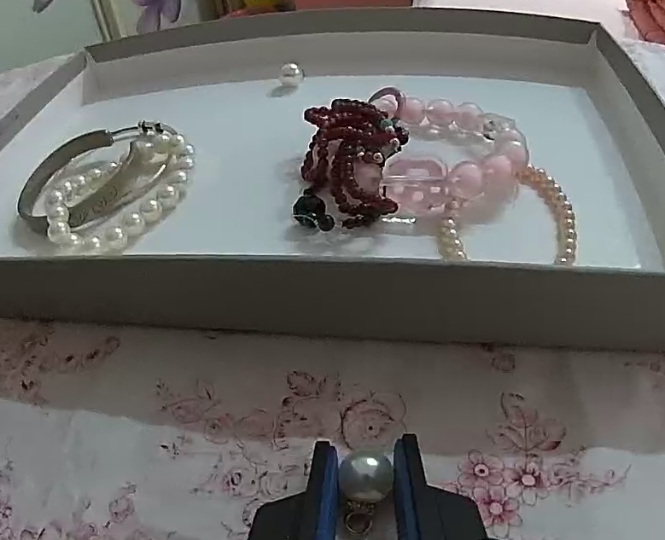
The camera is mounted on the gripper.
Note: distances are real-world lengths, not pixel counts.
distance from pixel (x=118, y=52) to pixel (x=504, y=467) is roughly 332 millimetres
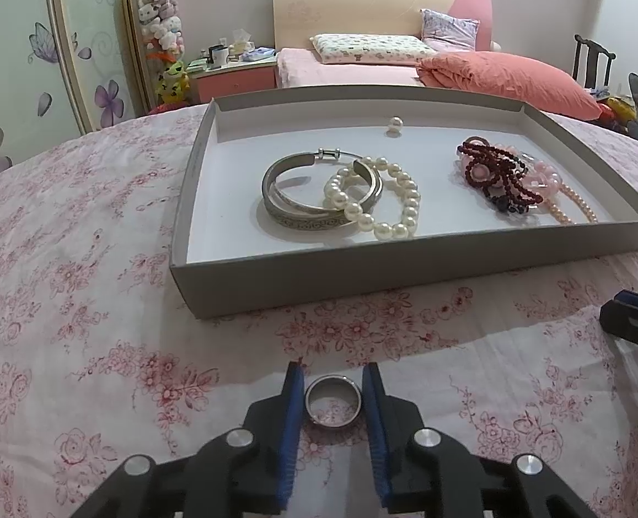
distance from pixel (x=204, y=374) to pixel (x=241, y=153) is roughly 180 millimetres
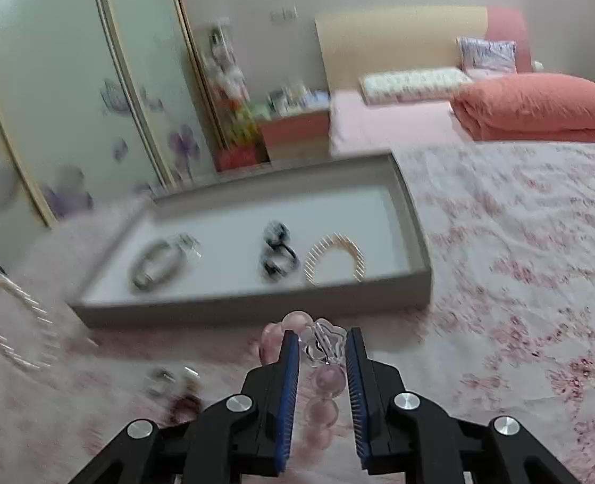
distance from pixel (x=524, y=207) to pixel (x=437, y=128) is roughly 1183 millimetres
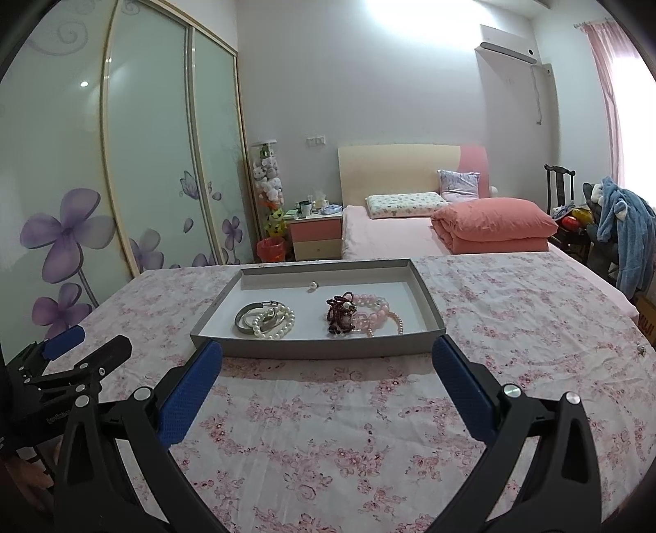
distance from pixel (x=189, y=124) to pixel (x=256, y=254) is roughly 1420 millimetres
